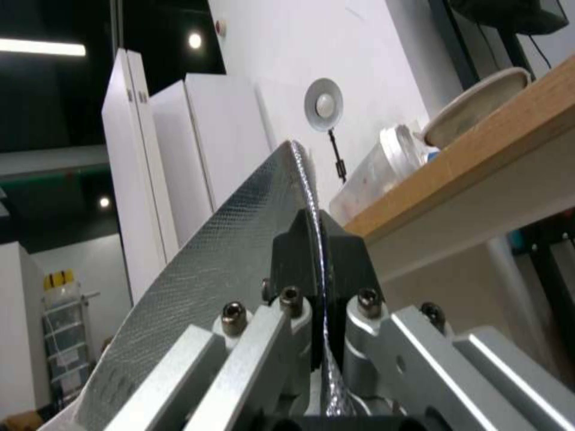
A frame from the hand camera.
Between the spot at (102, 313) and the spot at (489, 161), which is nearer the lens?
The spot at (489, 161)

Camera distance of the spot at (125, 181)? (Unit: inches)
54.6in

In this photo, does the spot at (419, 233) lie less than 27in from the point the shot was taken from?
Yes

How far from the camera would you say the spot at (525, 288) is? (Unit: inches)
36.3in

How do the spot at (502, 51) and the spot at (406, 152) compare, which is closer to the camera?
The spot at (406, 152)

